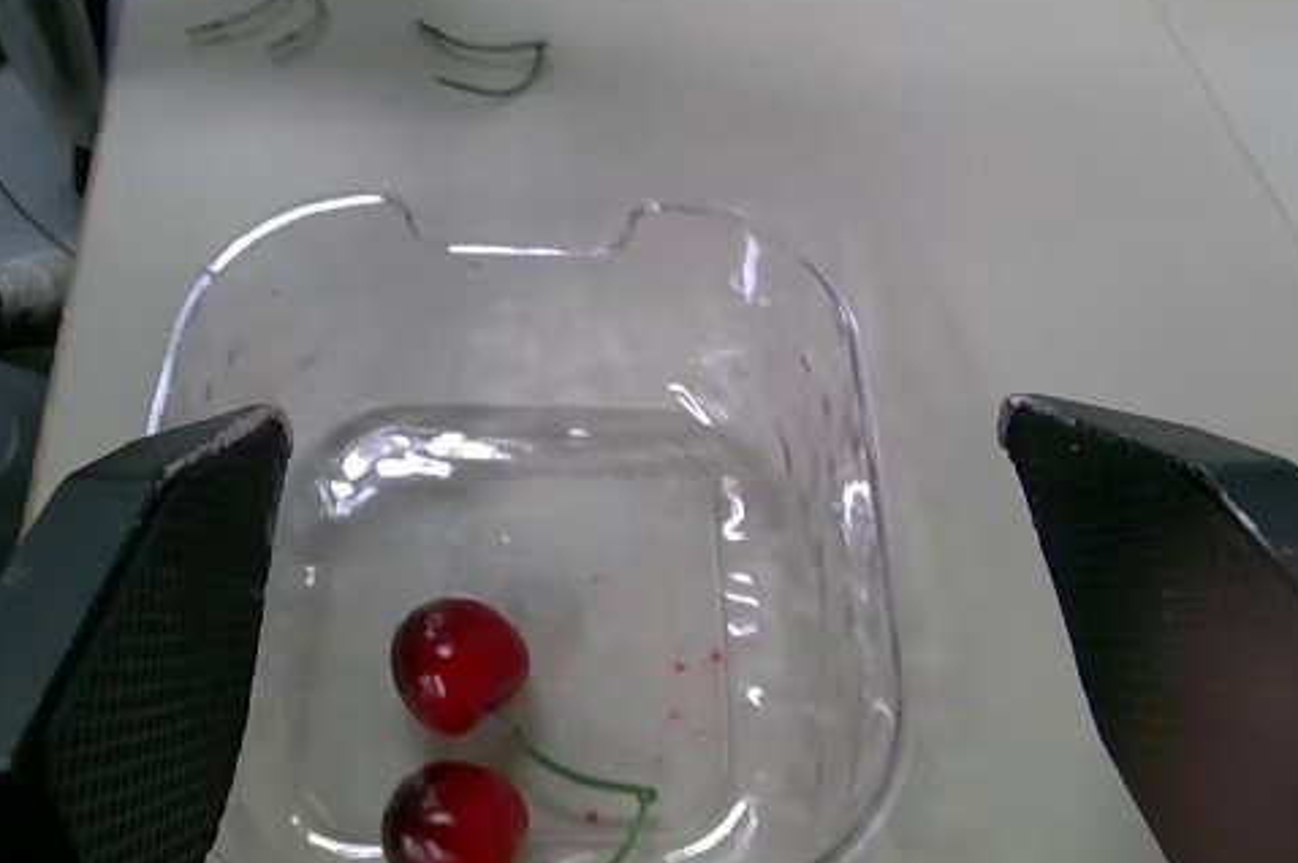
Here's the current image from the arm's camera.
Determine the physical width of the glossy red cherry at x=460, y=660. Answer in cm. ~2.8 centimetres
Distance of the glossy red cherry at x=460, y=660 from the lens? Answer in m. ~0.238 metres
